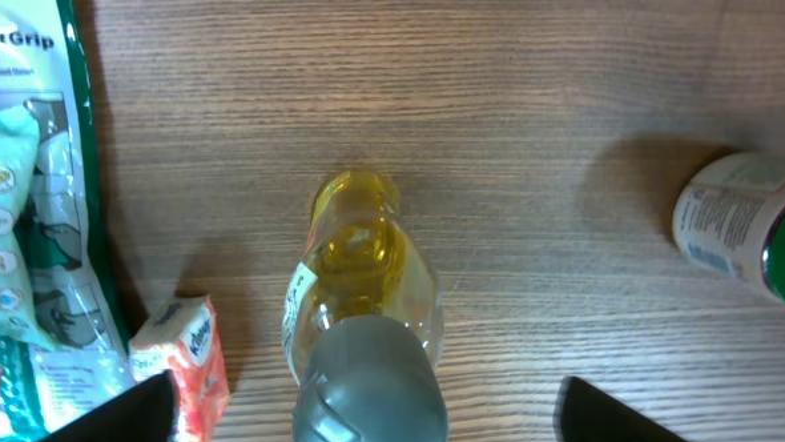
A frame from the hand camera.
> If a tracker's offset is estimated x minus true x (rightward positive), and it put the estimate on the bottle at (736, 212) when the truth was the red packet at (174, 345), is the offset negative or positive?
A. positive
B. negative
A
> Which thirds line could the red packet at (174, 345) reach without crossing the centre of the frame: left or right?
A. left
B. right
A
